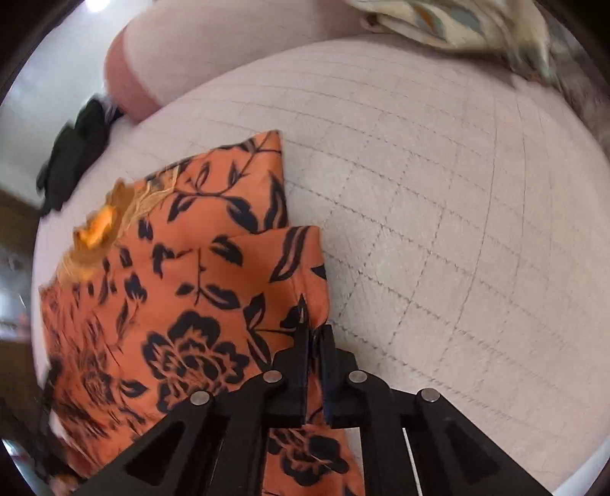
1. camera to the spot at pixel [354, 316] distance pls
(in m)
Approximately 0.123 m.
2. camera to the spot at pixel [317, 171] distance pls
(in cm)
Approximately 14.8 cm.
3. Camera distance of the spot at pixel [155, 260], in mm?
Approximately 143 mm.
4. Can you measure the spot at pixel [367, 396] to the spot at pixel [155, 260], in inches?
Approximately 6.2 in.
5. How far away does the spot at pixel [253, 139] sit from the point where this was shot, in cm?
Approximately 15.5 cm.
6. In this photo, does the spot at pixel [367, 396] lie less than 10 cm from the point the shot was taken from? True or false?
True.
